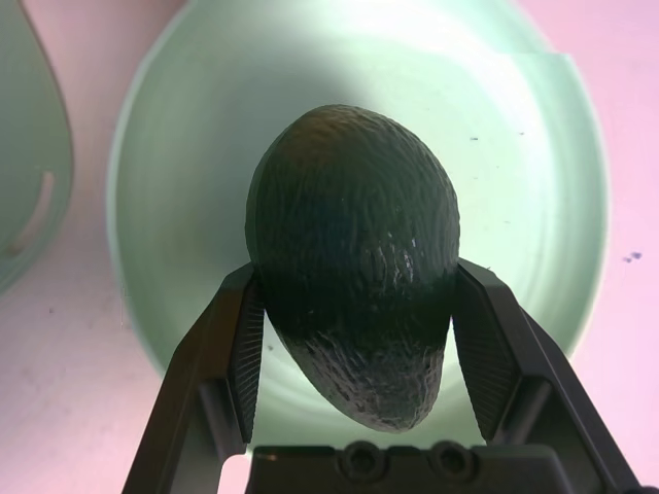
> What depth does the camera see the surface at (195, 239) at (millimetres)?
140 mm
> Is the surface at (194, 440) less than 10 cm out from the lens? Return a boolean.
true
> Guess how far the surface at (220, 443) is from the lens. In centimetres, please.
8.5 cm
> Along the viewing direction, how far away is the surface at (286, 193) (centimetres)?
9.4 cm
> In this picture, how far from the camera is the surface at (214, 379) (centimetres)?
7.9 cm
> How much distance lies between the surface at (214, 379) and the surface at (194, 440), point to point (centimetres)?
1.1 cm
